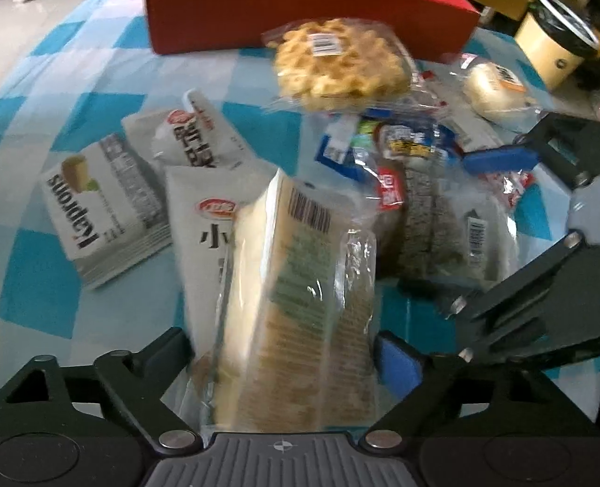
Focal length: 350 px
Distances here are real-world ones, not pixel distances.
Between the spot at pixel <406, 79> and the spot at pixel <396, 20>, how far is it?

~9.7 cm.

How far away does the spot at pixel <406, 79> sit from the point where this was shot?

~19.8 cm.

how far the spot at pixel <91, 197> from the spot at pixel <478, 198>

~24.1 cm.

Which one is less deep in the scene, the spot at pixel <21, 188> or the spot at pixel <396, 20>?

The spot at pixel <21, 188>.

Guess how far the spot at pixel <446, 205> is from the lens.

~20.9 cm.

